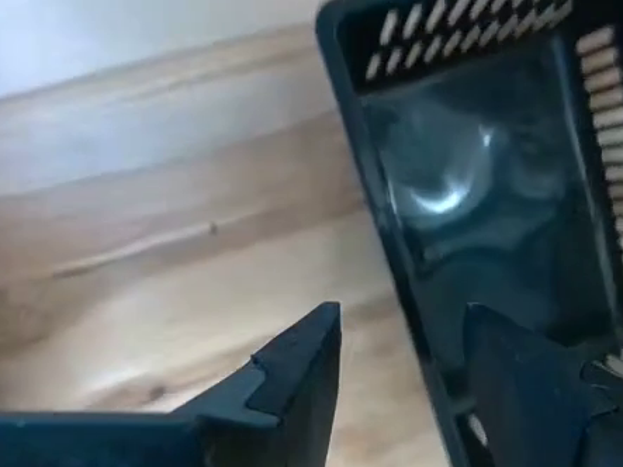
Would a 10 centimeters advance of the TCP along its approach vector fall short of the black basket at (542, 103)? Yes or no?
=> no
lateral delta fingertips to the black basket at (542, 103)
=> right: 5.6 centimeters
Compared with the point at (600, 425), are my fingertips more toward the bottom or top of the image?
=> top
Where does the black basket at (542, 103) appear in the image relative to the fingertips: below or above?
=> above
